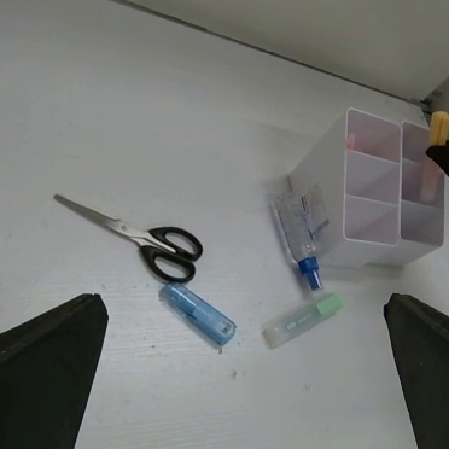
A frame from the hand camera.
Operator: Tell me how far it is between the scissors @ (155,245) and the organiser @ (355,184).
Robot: Around 28.1 cm.
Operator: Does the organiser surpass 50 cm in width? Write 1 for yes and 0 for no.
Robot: 0
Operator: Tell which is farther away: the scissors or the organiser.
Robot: I'd go with the organiser.
